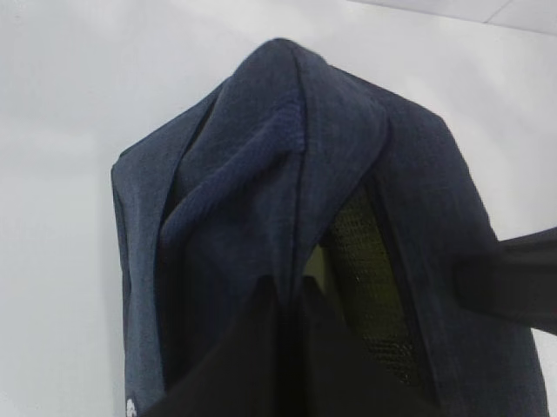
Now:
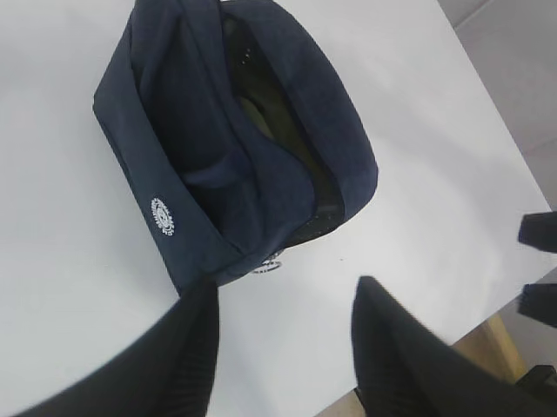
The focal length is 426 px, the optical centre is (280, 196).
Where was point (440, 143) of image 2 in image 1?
out of view
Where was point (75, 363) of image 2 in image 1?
out of view
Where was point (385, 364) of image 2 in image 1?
on the gripper
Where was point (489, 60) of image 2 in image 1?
out of view
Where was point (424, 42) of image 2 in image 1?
out of view
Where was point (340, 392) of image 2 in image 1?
out of view
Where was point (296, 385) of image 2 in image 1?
out of view
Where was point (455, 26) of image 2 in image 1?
out of view
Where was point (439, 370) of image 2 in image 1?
on the gripper
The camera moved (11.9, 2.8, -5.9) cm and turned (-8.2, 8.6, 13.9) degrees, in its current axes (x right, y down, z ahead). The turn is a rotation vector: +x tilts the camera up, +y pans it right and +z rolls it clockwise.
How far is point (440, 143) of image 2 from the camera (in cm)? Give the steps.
In image 1: out of view, so can't triangulate
Depth by eye ≈ 56.7 cm
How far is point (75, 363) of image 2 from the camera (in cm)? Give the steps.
In image 1: out of view, so can't triangulate
Depth by eye ≈ 31.6 cm
